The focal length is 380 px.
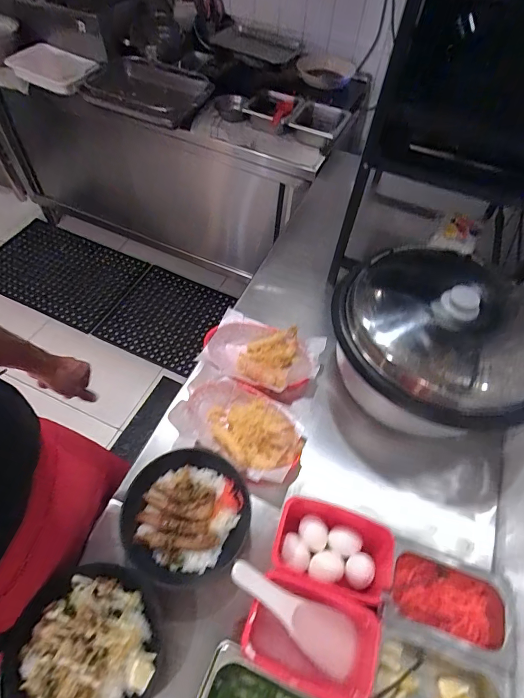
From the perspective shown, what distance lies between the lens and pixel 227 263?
1.776m

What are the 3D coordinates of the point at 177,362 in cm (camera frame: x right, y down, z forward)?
(-38.3, 6.3, 171.2)

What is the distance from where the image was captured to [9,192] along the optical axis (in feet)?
7.381

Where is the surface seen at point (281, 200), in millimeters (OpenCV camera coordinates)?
(69, -518, 1316)

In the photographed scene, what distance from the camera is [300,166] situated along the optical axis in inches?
47.02

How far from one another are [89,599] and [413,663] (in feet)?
1.447

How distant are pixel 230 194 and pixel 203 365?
3.213ft

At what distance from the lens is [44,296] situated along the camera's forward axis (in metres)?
1.888

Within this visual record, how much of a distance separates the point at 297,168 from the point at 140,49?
837 millimetres

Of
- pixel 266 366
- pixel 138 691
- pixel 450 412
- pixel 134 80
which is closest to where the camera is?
pixel 138 691

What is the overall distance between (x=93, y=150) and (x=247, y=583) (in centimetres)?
182.6

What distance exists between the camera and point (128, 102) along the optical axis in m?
1.247

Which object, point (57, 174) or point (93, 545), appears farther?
point (57, 174)

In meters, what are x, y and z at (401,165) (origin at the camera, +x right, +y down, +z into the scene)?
(0.263, -0.345, 0.709)

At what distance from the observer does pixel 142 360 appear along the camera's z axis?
5.662ft

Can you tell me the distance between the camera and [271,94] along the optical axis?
133.4cm

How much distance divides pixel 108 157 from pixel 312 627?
5.998 feet

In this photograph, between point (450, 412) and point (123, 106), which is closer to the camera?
point (450, 412)

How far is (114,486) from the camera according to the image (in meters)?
0.631

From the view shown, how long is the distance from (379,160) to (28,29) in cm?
148.1

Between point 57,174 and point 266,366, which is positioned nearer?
point 266,366

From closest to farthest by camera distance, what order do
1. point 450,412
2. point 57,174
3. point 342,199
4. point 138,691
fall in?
point 138,691 → point 450,412 → point 342,199 → point 57,174

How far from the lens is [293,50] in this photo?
142.9 cm
